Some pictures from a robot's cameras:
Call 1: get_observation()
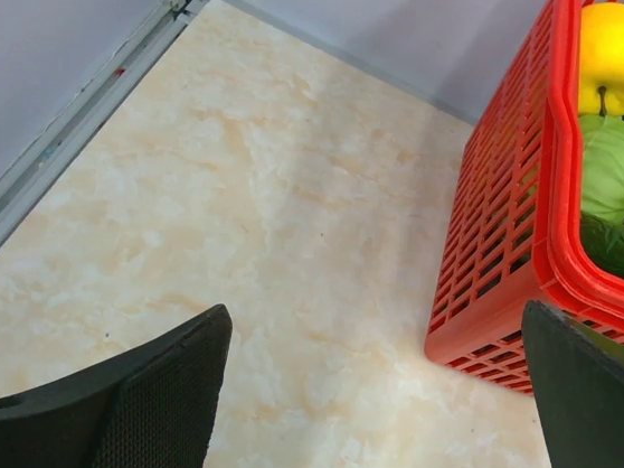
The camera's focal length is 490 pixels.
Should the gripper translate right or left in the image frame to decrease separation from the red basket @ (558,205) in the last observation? right
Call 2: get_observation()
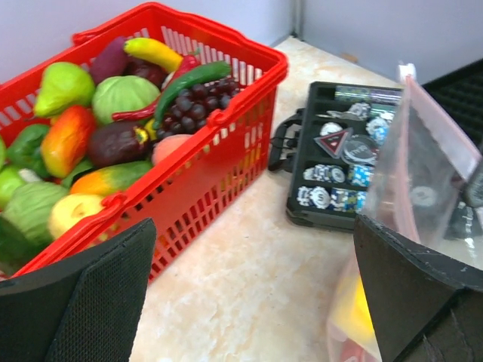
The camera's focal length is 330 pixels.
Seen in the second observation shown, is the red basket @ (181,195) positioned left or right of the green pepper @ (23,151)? right
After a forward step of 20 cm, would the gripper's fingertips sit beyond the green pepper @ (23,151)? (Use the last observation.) no
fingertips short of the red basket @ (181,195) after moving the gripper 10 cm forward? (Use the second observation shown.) yes
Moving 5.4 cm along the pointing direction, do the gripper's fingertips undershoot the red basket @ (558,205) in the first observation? yes
